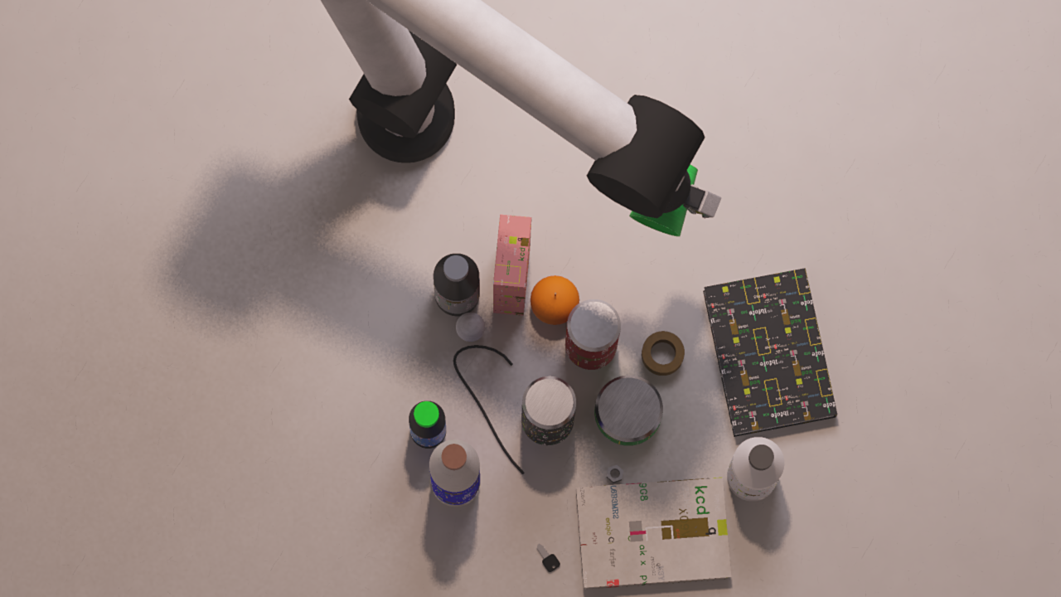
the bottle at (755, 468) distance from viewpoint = 12.4 feet
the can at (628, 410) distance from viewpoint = 12.7 feet
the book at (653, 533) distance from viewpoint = 12.7 feet
